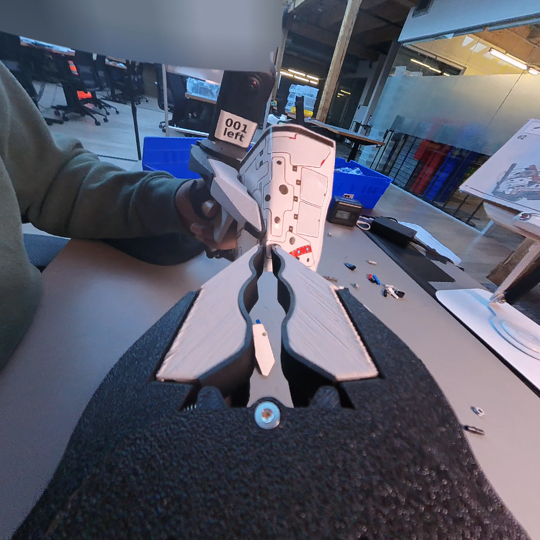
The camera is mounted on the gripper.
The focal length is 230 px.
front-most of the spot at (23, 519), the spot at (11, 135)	spot at (23, 519)
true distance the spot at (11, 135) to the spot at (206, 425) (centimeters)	38.8
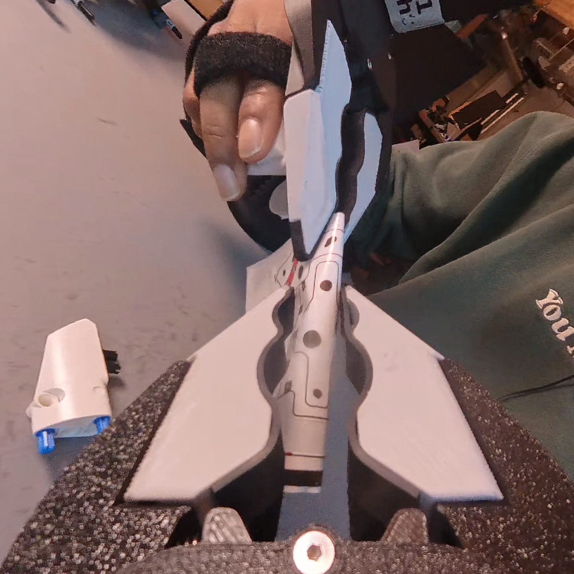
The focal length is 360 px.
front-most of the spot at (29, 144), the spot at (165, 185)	spot at (29, 144)
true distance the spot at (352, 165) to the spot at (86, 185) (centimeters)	16.1
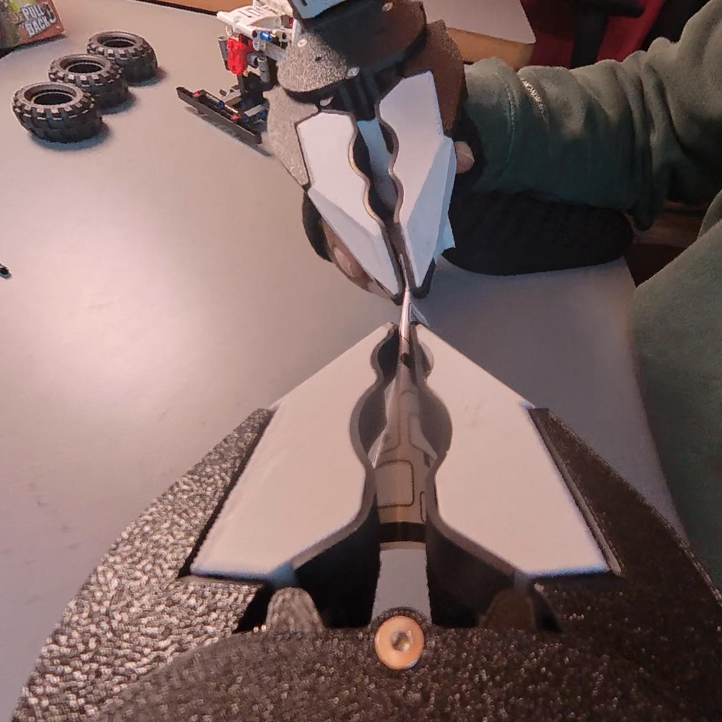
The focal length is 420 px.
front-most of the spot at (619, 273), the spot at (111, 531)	spot at (111, 531)
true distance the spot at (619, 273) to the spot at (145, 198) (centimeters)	38.0
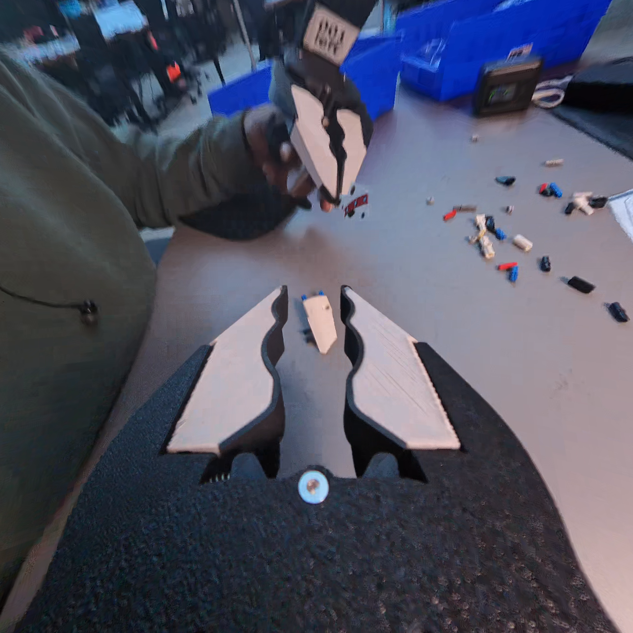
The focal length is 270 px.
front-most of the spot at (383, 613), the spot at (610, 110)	spot at (383, 613)
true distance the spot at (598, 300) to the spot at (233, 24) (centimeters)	645.6
